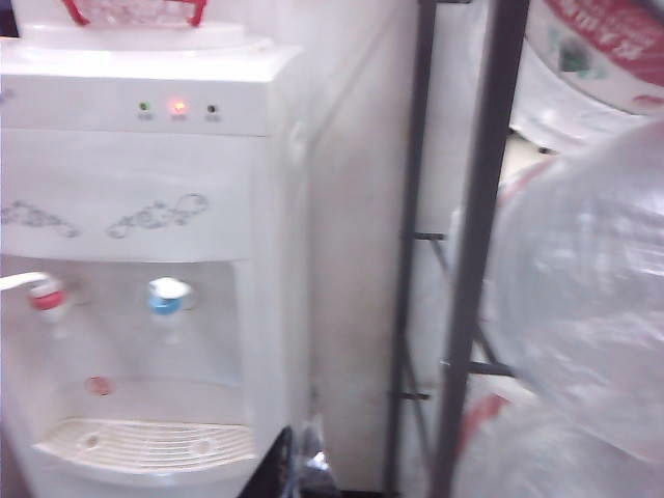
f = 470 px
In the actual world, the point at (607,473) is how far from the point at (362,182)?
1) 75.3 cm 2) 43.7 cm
2)
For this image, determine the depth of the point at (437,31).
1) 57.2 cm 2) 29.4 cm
1)
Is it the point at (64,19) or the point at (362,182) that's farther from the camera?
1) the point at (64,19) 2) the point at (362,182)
2)
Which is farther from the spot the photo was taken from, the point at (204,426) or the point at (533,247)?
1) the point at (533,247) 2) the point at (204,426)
2)
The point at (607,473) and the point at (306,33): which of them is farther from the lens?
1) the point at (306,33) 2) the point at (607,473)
1)
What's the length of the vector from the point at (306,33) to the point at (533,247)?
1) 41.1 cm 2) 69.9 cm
1)
